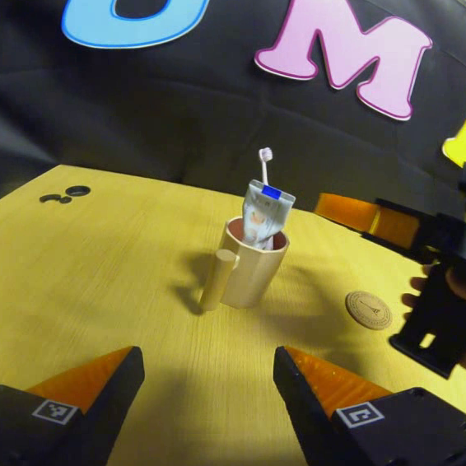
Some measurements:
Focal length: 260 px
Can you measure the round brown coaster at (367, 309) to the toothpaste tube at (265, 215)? ~26.0 centimetres.
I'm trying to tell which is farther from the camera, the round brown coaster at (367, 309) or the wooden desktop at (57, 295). The round brown coaster.
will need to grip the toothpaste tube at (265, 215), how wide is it ~4.6 centimetres.
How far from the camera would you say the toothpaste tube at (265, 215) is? ~26.6 centimetres.
